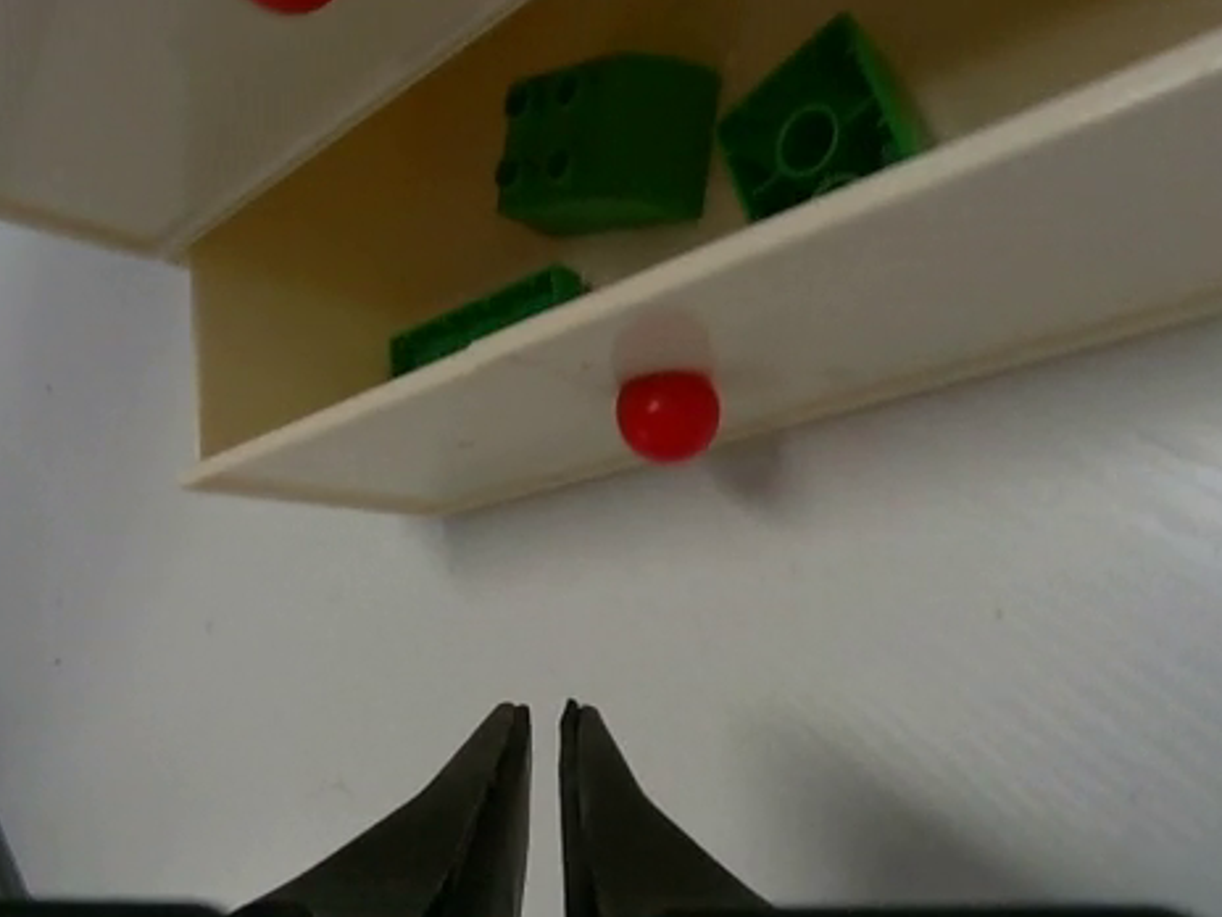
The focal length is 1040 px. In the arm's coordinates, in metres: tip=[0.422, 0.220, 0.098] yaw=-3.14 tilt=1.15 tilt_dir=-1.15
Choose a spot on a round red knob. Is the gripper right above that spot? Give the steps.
Round red knob: pixel (670, 407)
Going straight down, the gripper lands at: (833, 726)
Offset right in the picture ≈ -0.006 m
Offset up in the picture ≈ 0.057 m
Picture right, in the arm's axes = (cos(yaw), sin(yaw)) = (cos(-3.14), sin(-3.14)) = (-1.000, -0.002)
Picture up, in the arm's axes = (-sin(yaw), cos(yaw)) = (0.002, -1.000)
Move = offset right × picture right + offset up × picture up = -0.006 × (-1.000, -0.002) + 0.057 × (0.002, -1.000) = (0.006, -0.057) m
Goal = tip + move = (0.422, 0.220) + (0.006, -0.057) = (0.428, 0.163) m
Distance to move = √(0.006² + (-0.057)²) = 0.057 m
Lined up (within 0.02 m)? 0.057 ≥ 0.02, so no
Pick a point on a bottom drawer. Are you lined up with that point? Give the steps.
Bottom drawer: pixel (1173, 143)
Going straight down, the gripper lands at: (833, 726)
Offset right in the picture ≈ 0.082 m
Offset up in the picture ≈ 0.064 m
Picture right, in the arm's axes = (cos(yaw), sin(yaw)) = (cos(-3.14), sin(-3.14)) = (-1.000, -0.002)
Picture up, in the arm's axes = (-sin(yaw), cos(yaw)) = (0.002, -1.000)
Move = offset right × picture right + offset up × picture up = 0.082 × (-1.000, -0.002) + 0.064 × (0.002, -1.000) = (-0.082, -0.064) m
Goal = tip + move = (0.422, 0.220) + (-0.082, -0.064) = (0.340, 0.156) m
Distance to move = √((-0.082)² + (-0.064)²) = 0.104 m
Lined up (within 0.02 m)? 0.104 ≥ 0.02, so no
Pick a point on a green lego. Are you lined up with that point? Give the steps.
Green lego: pixel (609, 135)
Going straight down, the gripper lands at: (833, 726)
Offset right in the picture ≈ -0.035 m
Offset up in the picture ≈ 0.127 m
Picture right, in the arm's axes = (cos(yaw), sin(yaw)) = (cos(-3.14), sin(-3.14)) = (-1.000, -0.002)
Picture up, in the arm's axes = (-sin(yaw), cos(yaw)) = (0.002, -1.000)
Move = offset right × picture right + offset up × picture up = -0.035 × (-1.000, -0.002) + 0.127 × (0.002, -1.000) = (0.035, -0.127) m
Goal = tip + move = (0.422, 0.220) + (0.035, -0.127) = (0.457, 0.093) m
Distance to move = √(0.035² + (-0.127)²) = 0.132 m
Lined up (within 0.02 m)? 0.132 ≥ 0.02, so no
